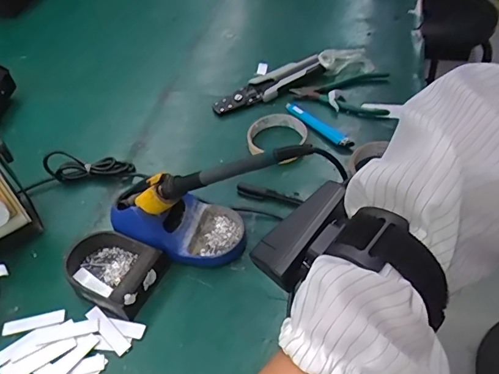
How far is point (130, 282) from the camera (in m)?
0.476
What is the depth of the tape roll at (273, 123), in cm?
63.2
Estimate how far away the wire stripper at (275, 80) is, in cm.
71.0
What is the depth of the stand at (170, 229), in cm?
51.3
